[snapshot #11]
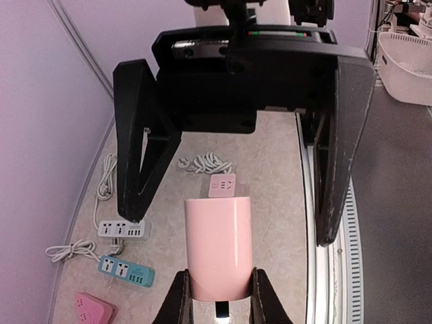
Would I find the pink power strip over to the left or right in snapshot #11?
left
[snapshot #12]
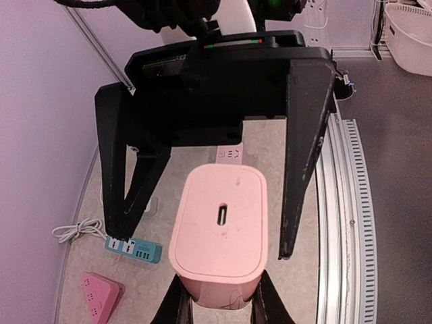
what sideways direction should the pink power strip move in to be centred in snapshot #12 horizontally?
right
